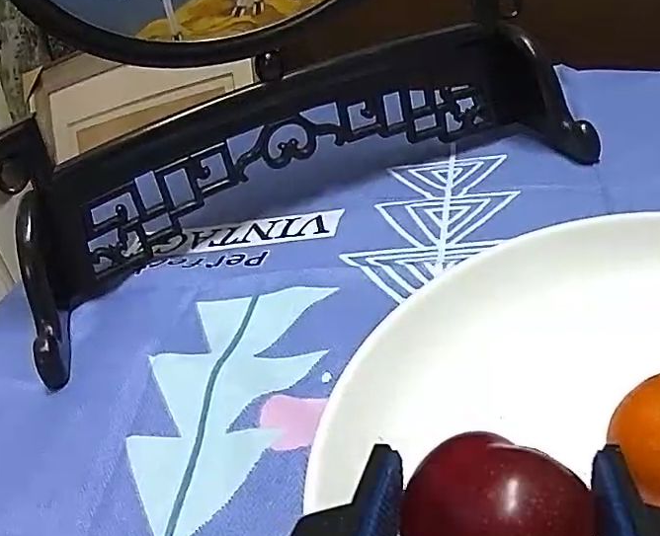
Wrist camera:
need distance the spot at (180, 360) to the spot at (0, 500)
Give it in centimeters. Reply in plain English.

Straight-line distance, the spot at (180, 360) to the spot at (0, 500): 12.5 centimetres.

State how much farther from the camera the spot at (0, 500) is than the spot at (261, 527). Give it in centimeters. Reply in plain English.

Along the depth axis, the spot at (0, 500) lies beyond the spot at (261, 527) by 5.0 centimetres.

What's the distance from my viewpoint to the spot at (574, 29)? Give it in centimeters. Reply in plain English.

The scene depth at the spot at (574, 29) is 98.2 centimetres.

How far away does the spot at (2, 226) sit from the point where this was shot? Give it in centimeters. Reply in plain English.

Judging by eye, the spot at (2, 226) is 130.2 centimetres from the camera.

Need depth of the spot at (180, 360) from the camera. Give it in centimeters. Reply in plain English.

The spot at (180, 360) sits 31.0 centimetres from the camera.

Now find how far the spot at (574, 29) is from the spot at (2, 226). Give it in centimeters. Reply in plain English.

From the spot at (2, 226) to the spot at (574, 29) it is 130.1 centimetres.

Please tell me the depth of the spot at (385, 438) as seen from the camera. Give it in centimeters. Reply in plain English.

The depth of the spot at (385, 438) is 20.1 centimetres.

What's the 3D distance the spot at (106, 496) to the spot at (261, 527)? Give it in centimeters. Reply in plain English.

A string stretched from the spot at (106, 496) to the spot at (261, 527) would measure 8.4 centimetres.

